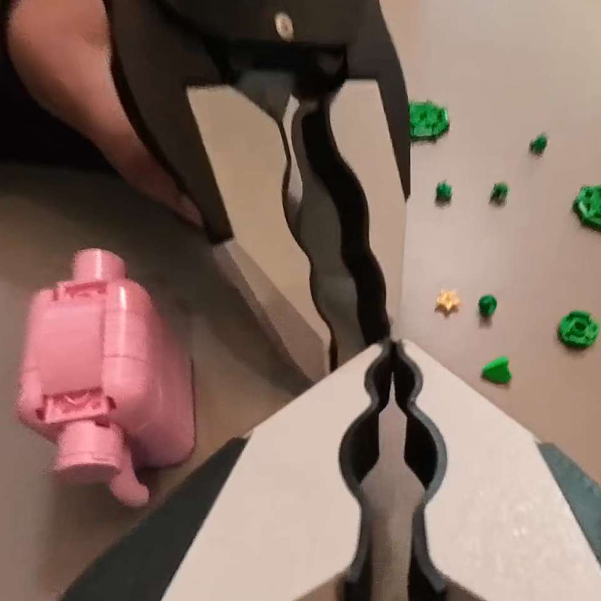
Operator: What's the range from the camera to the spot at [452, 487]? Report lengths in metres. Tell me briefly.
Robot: The camera sees the spot at [452, 487] at a depth of 0.077m.
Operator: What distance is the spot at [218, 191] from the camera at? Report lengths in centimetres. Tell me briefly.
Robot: From where the picture was taken, the spot at [218, 191] is about 16.0cm away.
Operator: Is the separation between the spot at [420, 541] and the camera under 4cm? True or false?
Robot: False
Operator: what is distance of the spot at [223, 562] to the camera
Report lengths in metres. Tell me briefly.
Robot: From where the picture was taken, the spot at [223, 562] is about 0.069m away.
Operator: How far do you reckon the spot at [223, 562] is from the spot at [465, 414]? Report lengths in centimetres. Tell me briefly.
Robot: The real-world distance between the spot at [223, 562] and the spot at [465, 414] is approximately 5.2cm.
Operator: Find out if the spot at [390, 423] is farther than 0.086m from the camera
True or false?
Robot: True
